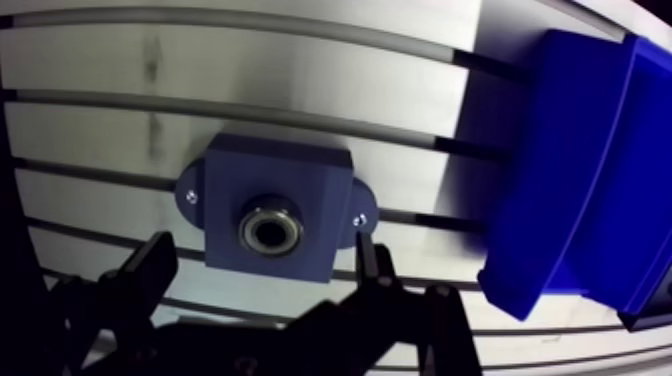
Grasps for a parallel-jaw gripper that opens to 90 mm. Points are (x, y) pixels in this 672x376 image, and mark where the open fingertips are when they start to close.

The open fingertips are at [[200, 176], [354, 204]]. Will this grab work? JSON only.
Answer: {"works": true}

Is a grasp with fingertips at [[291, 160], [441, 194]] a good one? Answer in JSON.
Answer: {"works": false, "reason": "finger_hits_object"}

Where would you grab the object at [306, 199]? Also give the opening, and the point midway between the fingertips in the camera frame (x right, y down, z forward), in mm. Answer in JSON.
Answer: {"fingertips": [[199, 195], [354, 217]], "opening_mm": 90, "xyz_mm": [-32, 5, 215]}

